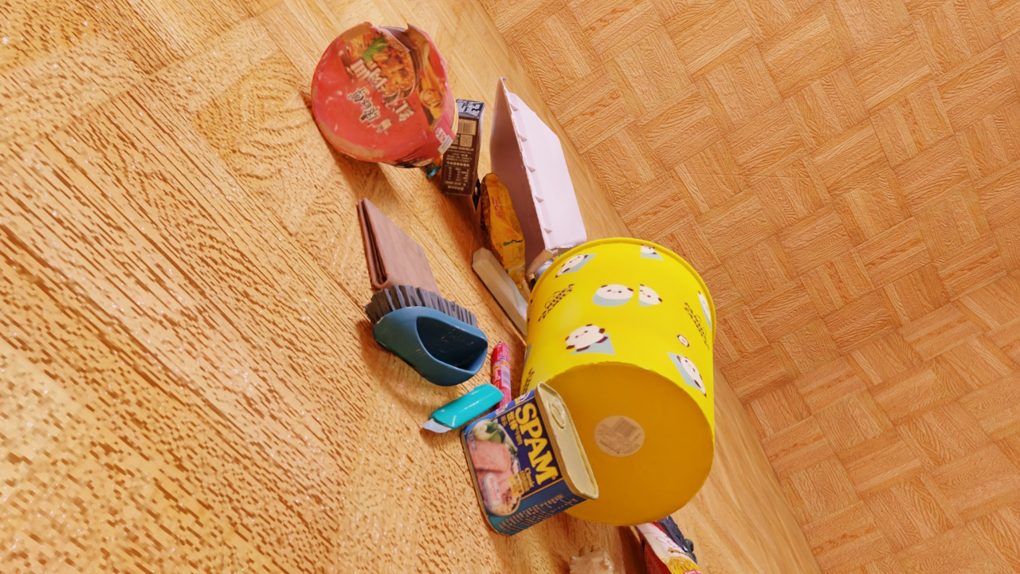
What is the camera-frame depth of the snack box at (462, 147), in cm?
97.9
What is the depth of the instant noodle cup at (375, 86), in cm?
74.4
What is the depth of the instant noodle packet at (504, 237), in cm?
97.2
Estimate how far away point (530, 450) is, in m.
0.580
